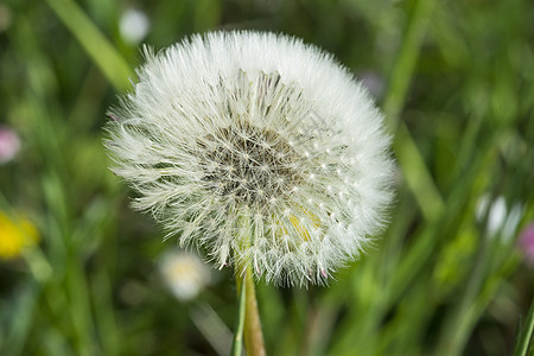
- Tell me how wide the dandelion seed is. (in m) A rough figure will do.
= 0.04
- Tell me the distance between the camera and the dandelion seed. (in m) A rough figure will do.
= 0.17
